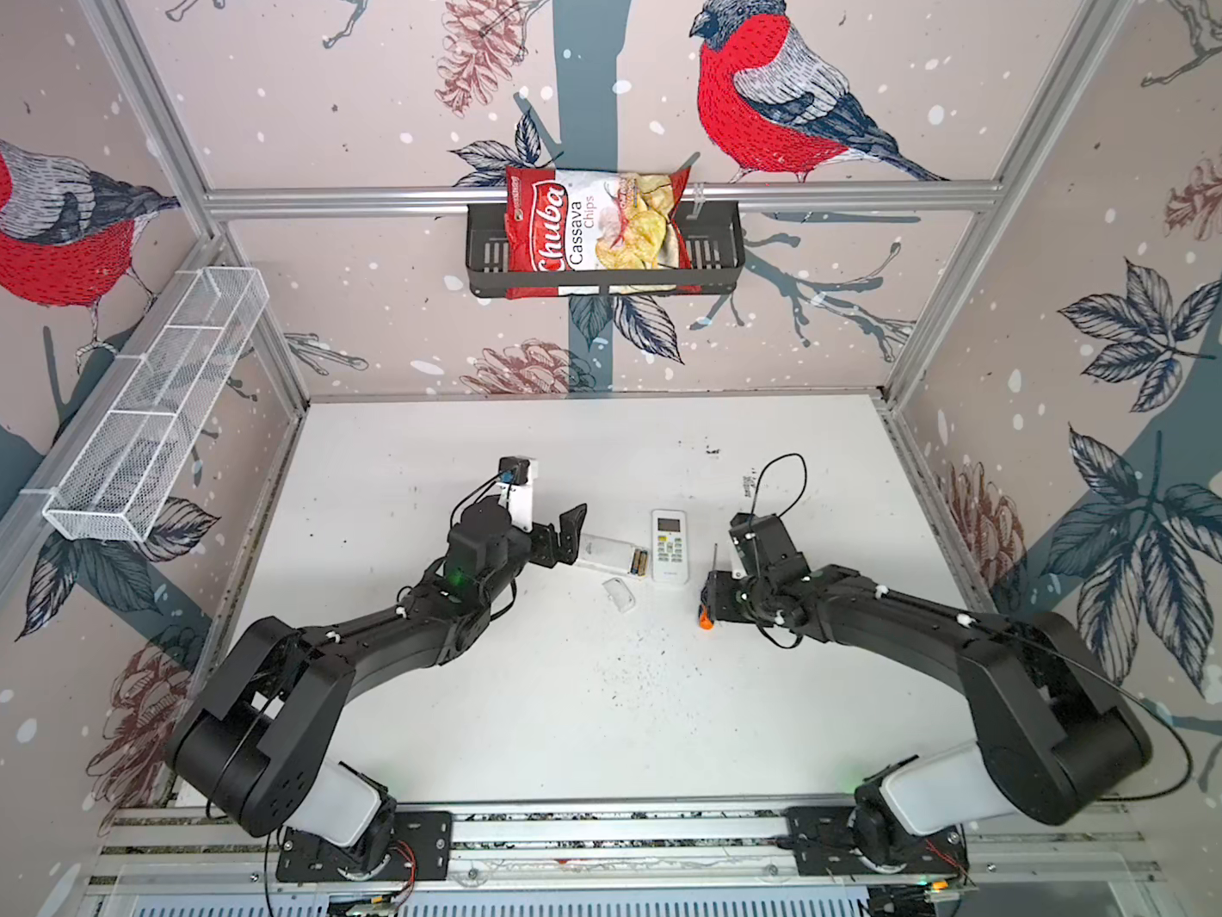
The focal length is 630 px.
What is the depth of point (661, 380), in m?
1.258
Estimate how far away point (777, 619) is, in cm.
67.8
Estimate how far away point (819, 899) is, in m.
0.714
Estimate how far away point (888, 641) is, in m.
0.573
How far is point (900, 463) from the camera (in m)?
1.142
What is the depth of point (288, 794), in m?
0.449
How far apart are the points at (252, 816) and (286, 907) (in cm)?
41.2
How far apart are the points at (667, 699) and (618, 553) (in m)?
0.231
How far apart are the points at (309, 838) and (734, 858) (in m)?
0.506
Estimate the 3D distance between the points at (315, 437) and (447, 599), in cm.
63.8
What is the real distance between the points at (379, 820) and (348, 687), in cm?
28.8
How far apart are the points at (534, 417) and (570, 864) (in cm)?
75.0
